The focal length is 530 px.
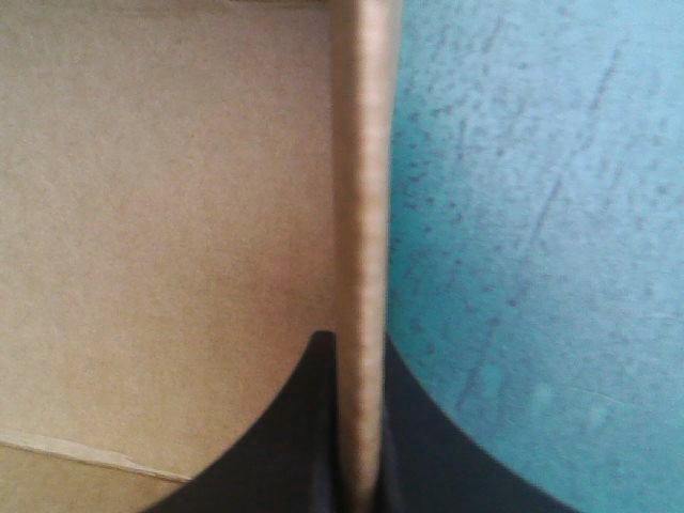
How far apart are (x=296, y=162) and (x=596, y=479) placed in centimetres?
17.3

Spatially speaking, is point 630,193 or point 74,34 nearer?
point 74,34

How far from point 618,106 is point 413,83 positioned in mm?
81

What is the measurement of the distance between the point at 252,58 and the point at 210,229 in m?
0.054

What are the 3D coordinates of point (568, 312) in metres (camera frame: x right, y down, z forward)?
(0.091, 0.033, 0.214)

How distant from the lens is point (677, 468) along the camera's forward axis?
0.206 metres

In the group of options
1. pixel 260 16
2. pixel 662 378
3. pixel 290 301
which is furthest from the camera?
pixel 662 378

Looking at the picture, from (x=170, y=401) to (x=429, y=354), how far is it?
0.341 ft

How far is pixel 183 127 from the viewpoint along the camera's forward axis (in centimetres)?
16.1

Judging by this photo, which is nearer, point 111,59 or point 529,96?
point 111,59

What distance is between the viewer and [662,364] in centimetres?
20.7

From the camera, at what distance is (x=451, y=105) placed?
222 millimetres

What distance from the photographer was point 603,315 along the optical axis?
210 millimetres

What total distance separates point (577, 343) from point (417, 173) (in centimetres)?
9.4

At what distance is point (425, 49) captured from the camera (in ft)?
0.737

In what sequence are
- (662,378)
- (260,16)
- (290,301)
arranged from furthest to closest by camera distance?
(662,378), (290,301), (260,16)

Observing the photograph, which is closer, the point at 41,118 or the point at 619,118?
the point at 41,118

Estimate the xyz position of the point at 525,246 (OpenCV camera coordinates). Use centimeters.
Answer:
(7.6, 0.6, 21.7)

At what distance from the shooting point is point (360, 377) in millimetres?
96

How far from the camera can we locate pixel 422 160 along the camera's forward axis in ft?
0.738

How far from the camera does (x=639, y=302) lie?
0.680 feet

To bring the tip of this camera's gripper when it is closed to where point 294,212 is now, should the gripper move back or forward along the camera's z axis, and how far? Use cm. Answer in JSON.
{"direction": "forward", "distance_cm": 4.2}

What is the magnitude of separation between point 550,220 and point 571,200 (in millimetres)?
11

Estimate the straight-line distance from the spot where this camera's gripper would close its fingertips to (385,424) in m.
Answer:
0.042

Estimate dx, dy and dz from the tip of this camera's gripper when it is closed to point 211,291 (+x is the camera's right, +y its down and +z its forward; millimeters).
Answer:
(-44, -12, 52)

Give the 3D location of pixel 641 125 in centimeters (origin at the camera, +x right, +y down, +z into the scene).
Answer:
(11.7, -4.1, 20.8)

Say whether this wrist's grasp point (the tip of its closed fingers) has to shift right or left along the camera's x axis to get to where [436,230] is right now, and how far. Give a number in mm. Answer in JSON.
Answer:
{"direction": "right", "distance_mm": 39}
